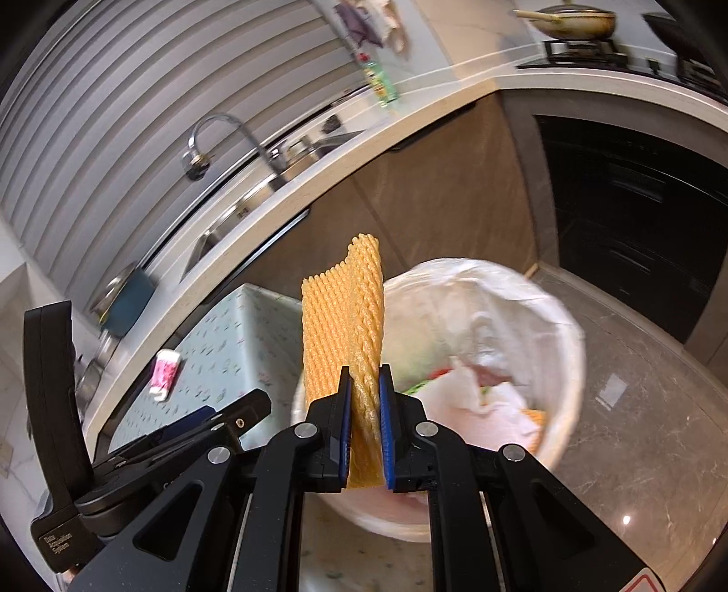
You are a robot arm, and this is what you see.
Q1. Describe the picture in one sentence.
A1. A black gripper holds a yellow-orange textured piece of material over a lined bin in a kitchen with a sink, counter and stove.

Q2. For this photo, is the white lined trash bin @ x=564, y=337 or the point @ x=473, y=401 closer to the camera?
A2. the white lined trash bin

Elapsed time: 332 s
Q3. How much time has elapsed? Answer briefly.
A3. 332 s

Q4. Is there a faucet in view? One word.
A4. Yes

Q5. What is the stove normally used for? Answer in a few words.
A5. Cooking food

